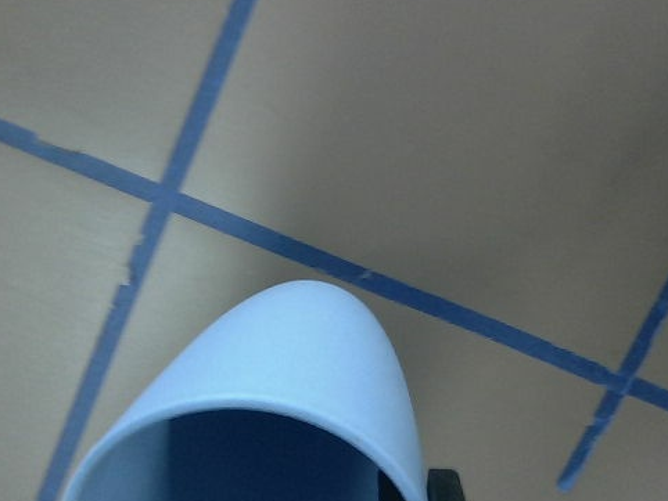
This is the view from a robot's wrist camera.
Does the gap between the lens and the surface at (139, 215) exceed 0.5 m? Return a boolean. False
Please tell me the depth of the surface at (387, 213) as seen from the camera. Roughly is fine. Tell me briefly. Close to 0.29 m.
Looking at this photo, what's the depth of the surface at (4, 2)? Roughly is fine. Answer in a sentence. It's 0.28 m away.
What is the distance between the camera and the surface at (658, 8)? Roughly is fine. Tell me briefly. Maybe 0.28 m.
What depth would a depth sensor at the camera report for the surface at (122, 234)? Roughly is fine. Answer in a sentence. I'd estimate 0.30 m.
Estimate the distance between the camera and the surface at (466, 271). Roughly is fine. Tell me briefly. Close to 0.30 m.
Guess how far the surface at (409, 354) is from the lens. Roughly is fine. Tell me briefly. 0.30 m or so.
